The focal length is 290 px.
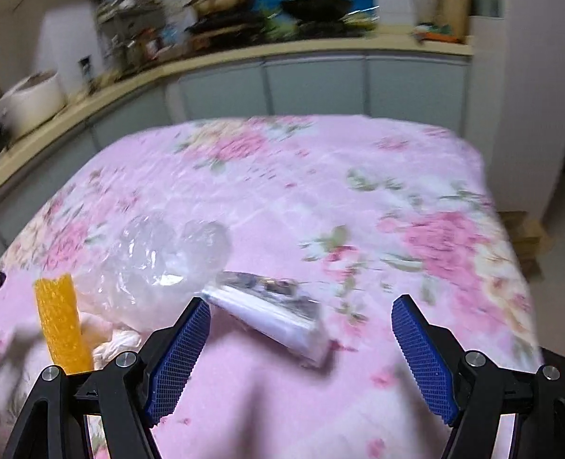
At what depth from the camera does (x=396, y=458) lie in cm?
10.3

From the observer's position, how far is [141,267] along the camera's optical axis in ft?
0.523

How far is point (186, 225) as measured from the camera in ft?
0.927

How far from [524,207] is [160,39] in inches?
71.77

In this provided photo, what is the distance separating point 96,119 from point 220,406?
0.917m

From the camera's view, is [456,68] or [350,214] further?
[456,68]

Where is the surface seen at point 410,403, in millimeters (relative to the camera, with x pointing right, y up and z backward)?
(67, -94, -125)

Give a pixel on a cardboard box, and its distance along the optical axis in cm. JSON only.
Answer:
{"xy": [523, 231], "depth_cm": 75.1}

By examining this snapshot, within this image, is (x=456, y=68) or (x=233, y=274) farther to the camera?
(x=456, y=68)

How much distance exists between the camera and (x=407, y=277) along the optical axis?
18.7cm

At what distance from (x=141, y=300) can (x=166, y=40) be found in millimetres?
1601

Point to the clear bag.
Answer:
(161,261)

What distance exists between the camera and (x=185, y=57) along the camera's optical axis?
1.075m

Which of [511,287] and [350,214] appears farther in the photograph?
[350,214]

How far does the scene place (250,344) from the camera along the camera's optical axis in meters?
0.178

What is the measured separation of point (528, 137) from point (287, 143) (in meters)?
0.793

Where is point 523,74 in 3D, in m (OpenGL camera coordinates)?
(0.655, 0.431, -0.506)

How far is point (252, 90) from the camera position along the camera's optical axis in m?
1.003

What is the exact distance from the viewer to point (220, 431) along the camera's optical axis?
135 millimetres

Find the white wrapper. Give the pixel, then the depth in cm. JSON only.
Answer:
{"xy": [270, 309], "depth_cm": 14.1}
